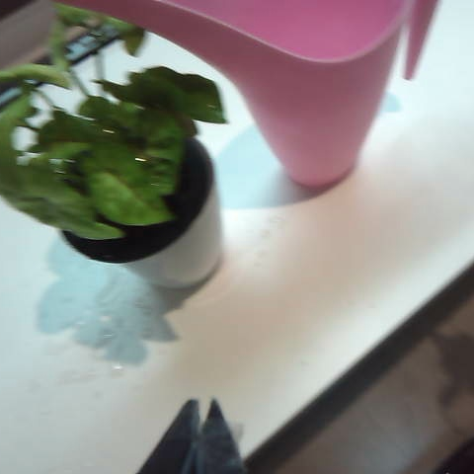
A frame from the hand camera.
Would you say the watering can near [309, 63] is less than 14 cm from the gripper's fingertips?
no
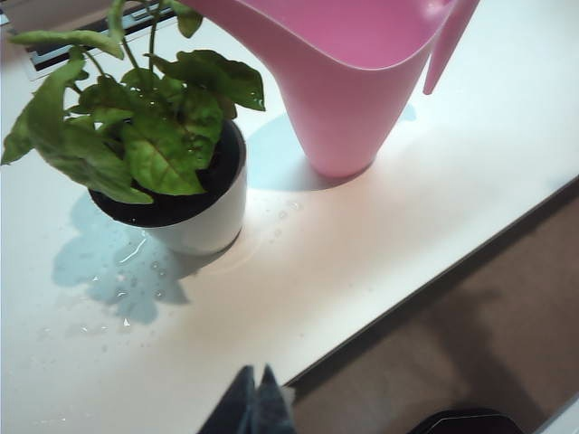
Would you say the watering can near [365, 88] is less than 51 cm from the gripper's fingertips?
yes
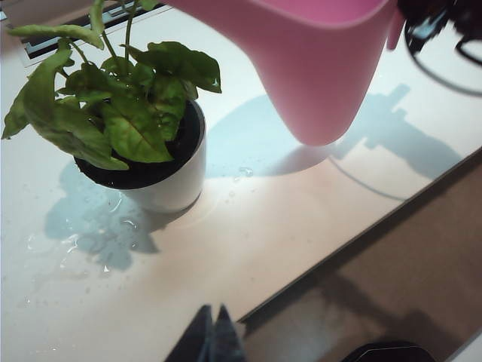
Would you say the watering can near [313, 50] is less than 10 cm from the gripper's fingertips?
no
